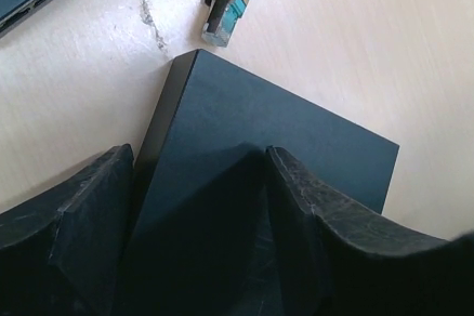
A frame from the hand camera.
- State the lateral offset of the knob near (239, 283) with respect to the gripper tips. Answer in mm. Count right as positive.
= no knob in this image
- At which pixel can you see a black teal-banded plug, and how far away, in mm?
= (232, 5), 158 millimetres
